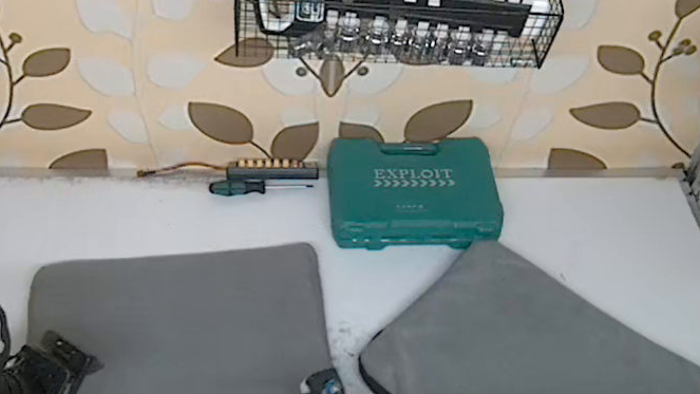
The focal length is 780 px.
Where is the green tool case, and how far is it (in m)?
(440, 195), 1.148 m
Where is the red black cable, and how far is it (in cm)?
(215, 166), 125.1 cm
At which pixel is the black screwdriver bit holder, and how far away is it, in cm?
(245, 177), 121.4 cm
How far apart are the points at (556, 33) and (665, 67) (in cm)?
35.2
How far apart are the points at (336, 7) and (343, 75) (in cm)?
26.0
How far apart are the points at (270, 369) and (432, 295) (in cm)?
25.2
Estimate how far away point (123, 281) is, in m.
1.082
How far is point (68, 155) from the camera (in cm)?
124.9
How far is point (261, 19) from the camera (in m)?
0.908
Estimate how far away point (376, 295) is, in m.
1.077
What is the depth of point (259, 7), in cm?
89.0
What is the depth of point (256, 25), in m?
0.916
